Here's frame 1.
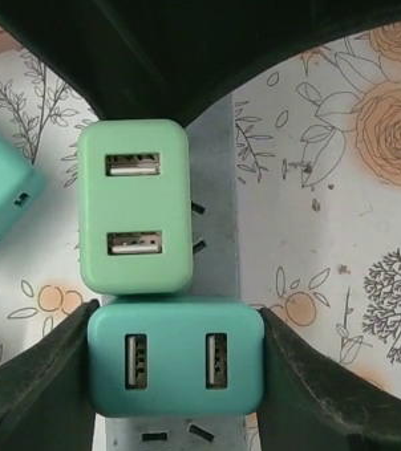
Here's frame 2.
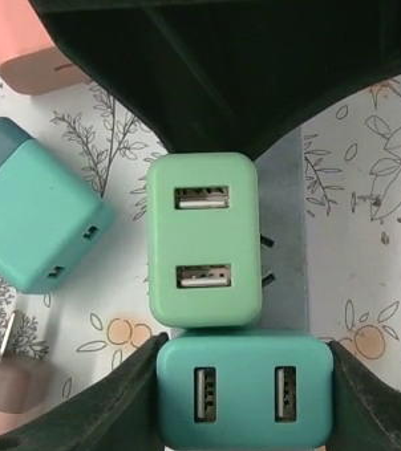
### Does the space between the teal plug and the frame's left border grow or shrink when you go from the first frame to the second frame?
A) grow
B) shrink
A

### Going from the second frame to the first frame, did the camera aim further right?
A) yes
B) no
A

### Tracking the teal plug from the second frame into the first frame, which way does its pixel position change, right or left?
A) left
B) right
A

